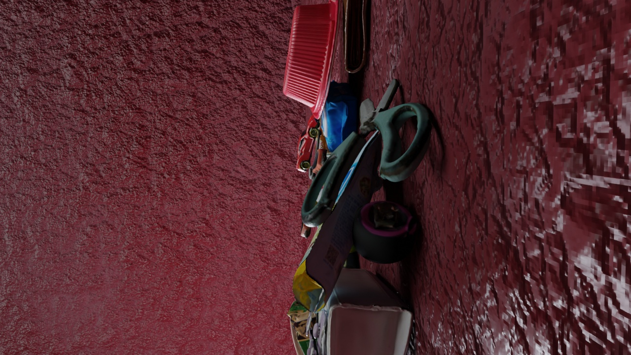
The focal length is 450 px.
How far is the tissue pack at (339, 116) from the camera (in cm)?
76.0
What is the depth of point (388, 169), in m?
0.398
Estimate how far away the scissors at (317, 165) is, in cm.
78.2
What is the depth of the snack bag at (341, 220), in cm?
46.4
